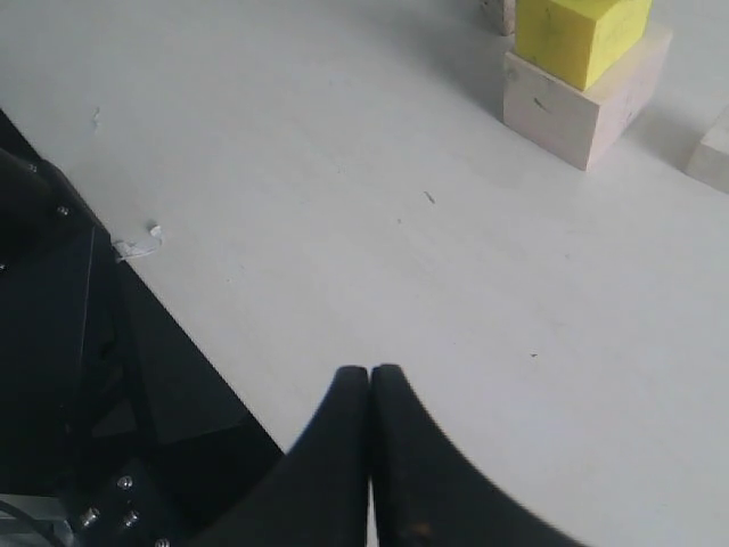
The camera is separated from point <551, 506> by 348 millimeters.
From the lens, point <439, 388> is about 395 millimeters away.
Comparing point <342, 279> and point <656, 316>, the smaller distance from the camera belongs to point <656, 316>.
